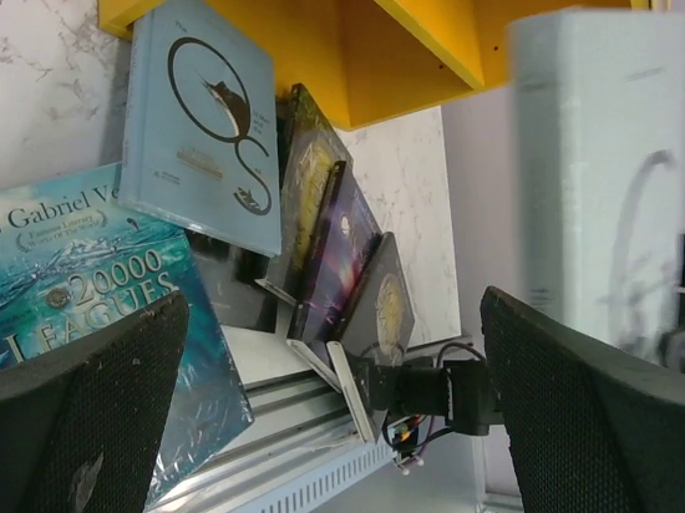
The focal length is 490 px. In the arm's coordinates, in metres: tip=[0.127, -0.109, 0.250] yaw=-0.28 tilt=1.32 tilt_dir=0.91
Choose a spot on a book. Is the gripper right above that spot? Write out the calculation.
Book: pixel (201, 138)
Where the gripper would land: (18, 329)
Gap right in the picture ≈ 0.099 m
Gap up in the picture ≈ 0.147 m
Picture right, in the arm's axes = (cos(yaw), sin(yaw)) = (cos(-0.28), sin(-0.28)) = (0.961, -0.276)
Picture up, in the arm's axes = (-sin(yaw), cos(yaw)) = (0.276, 0.961)
Move = gap right × picture right + gap up × picture up = 0.099 × (0.961, -0.276) + 0.147 × (0.276, 0.961) = (0.136, 0.114) m
Target = tip + move = (0.127, -0.109) + (0.136, 0.114) = (0.263, 0.005) m
Length of the move = √(0.136² + 0.114²) = 0.177 m
Lined up (within 0.02 m)? 0.177 ≥ 0.02, so no
